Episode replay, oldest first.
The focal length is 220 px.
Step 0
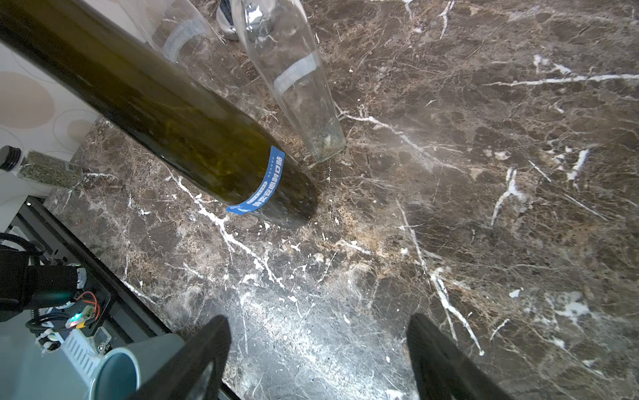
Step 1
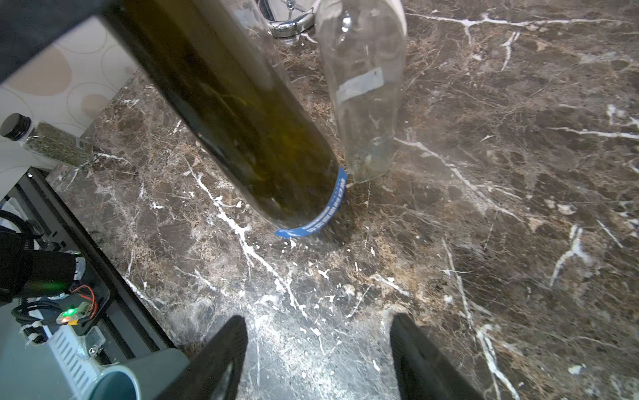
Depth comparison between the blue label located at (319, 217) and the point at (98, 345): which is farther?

the point at (98, 345)

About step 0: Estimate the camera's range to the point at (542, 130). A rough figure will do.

27 centimeters

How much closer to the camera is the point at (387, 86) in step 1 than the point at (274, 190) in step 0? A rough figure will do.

3 centimeters

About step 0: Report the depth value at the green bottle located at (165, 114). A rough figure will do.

13 centimeters

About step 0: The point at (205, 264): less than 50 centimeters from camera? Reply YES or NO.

YES

